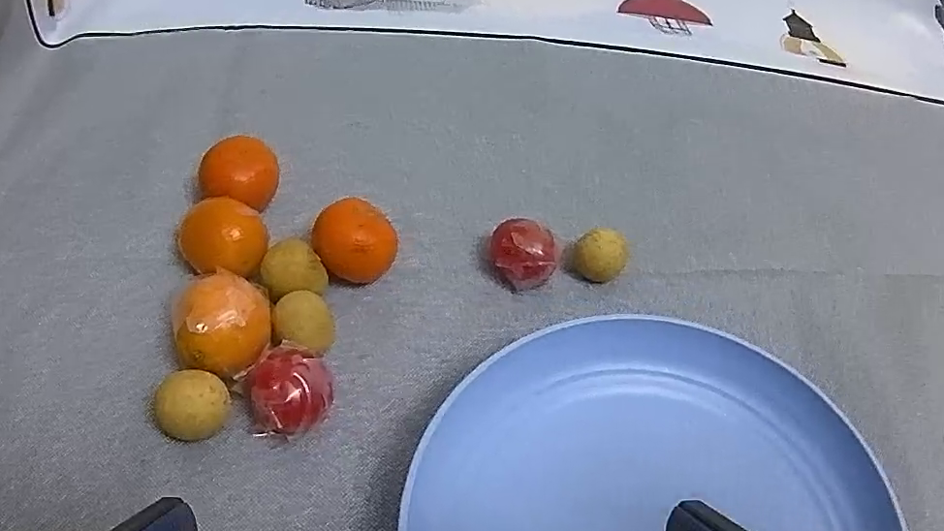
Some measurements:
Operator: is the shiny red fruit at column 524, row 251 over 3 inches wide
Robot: no
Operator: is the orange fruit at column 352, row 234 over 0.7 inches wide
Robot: yes
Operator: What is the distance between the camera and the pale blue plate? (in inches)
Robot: ~10.6 inches
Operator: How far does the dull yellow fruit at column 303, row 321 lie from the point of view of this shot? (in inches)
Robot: ~11.1 inches
